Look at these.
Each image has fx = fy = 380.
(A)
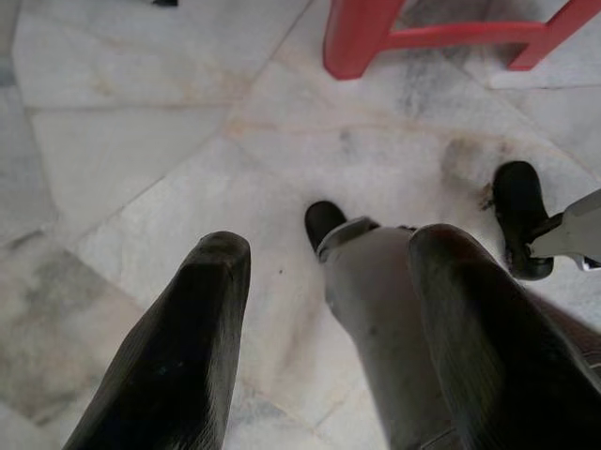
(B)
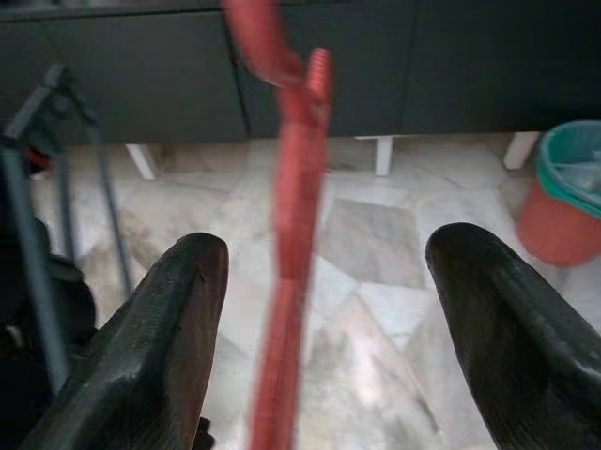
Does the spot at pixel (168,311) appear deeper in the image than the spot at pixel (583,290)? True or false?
false
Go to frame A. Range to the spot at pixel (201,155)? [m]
0.623
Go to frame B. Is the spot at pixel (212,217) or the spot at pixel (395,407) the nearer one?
spot at pixel (395,407)
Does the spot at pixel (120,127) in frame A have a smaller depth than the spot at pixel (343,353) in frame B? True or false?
true
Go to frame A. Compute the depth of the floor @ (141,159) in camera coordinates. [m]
0.624
